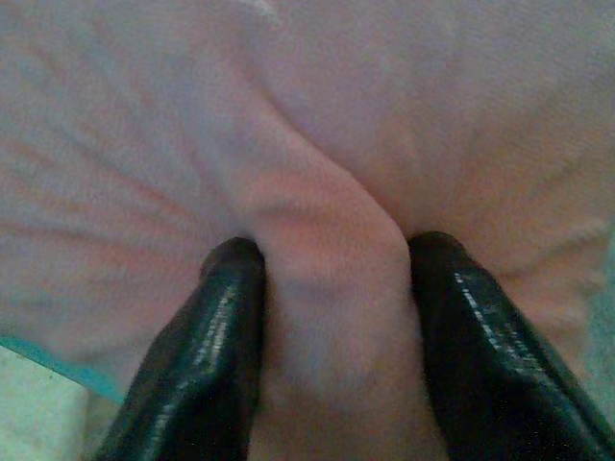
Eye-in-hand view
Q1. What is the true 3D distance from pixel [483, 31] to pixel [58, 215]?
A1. Roughly 0.112 meters

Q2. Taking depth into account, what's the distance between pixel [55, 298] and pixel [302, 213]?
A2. Roughly 0.073 meters

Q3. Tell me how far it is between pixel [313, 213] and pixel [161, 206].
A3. Roughly 0.042 meters

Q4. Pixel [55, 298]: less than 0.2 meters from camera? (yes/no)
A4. Yes

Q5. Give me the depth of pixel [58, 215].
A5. Roughly 0.101 meters

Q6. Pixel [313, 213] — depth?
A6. Roughly 0.080 meters

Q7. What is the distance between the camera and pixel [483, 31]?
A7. Roughly 0.084 meters

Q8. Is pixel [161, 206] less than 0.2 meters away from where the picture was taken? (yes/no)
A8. Yes

